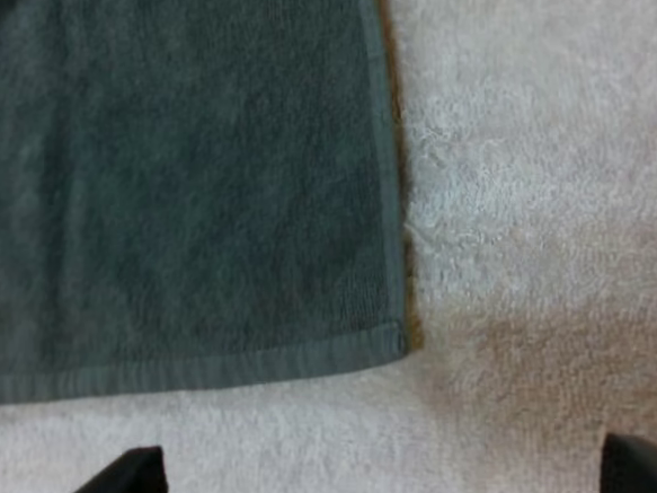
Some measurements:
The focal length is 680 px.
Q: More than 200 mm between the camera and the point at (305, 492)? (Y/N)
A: Y
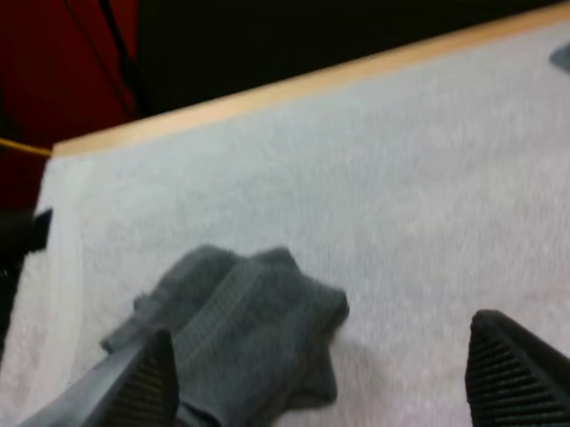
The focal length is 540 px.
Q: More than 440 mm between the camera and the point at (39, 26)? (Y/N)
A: Y
